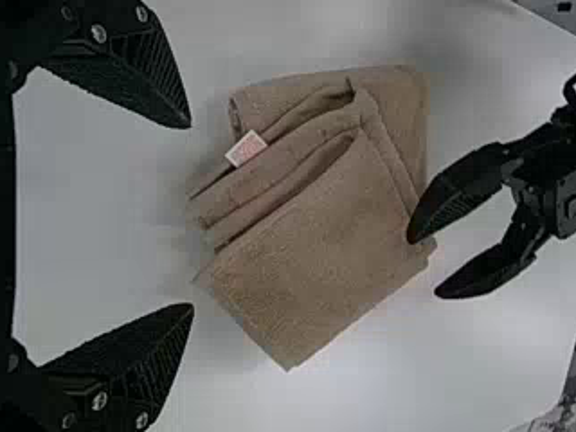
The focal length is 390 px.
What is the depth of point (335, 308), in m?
0.335
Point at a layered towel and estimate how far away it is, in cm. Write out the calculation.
Pixel: (315, 224)
Opposite edges: (303, 74), (320, 348)
Apparent span = sqrt((320 - 303)**2 + (348 - 74)**2) = 275 px
True span ~ 22.3 cm
Distance = focal length * true span / apparent span = 390 * 22.3 / 275 = 31.6 cm
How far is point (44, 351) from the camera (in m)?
0.261
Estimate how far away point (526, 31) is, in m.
0.444
